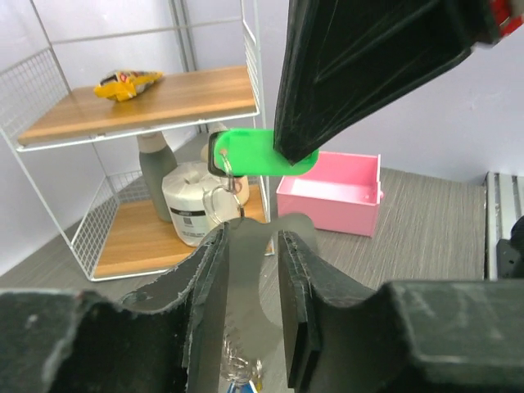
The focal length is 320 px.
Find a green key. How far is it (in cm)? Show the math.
Location: (248, 151)
Edges: (265, 175), (266, 129)
Size in the image = √((266 - 265)² + (175 - 129)²) = 46 px
Real size ≈ 2.1 cm
Depth = focal length × real size / size in the image = 320 × 2.1 / 46 = 14.6 cm
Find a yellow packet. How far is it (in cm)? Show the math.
Location: (120, 85)
Edges: (128, 70), (128, 99)
Size in the image = 99 - 70 = 29 px
Real size ≈ 3.7 cm
Depth = focal length × real size / size in the image = 320 × 3.7 / 29 = 40.8 cm
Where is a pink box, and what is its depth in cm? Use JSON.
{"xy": [350, 175], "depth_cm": 64.3}
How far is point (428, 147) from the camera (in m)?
0.679
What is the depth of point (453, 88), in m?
0.598
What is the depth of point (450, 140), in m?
0.652
